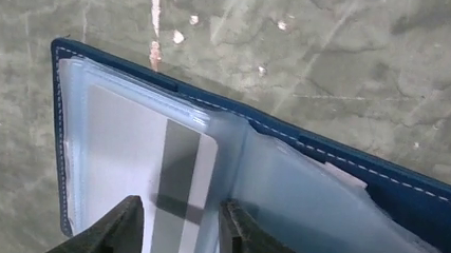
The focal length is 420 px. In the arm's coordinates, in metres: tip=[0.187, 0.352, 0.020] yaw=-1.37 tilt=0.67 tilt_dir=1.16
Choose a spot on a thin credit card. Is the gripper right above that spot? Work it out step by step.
Thin credit card: at (145, 154)
Spot straight below the gripper: (188, 203)
Offset right in the image: about -0.017 m
Offset up in the image: about 0.015 m
Image right, in the arm's axes = (cos(yaw), sin(yaw)) = (cos(-1.37), sin(-1.37)) = (0.199, -0.980)
Image up, in the arm's axes = (-sin(yaw), cos(yaw)) = (0.980, 0.199)
Move = offset right * image right + offset up * image up = -0.017 * (0.199, -0.980) + 0.015 * (0.980, 0.199) = (0.011, 0.020) m
Goal = tip + move = (0.187, 0.352) + (0.011, 0.020) = (0.198, 0.372) m
Length of the move = sqrt(0.011^2 + 0.020^2) = 0.023 m
Lined up (within 0.02 m)? 0.023 >= 0.02, so no
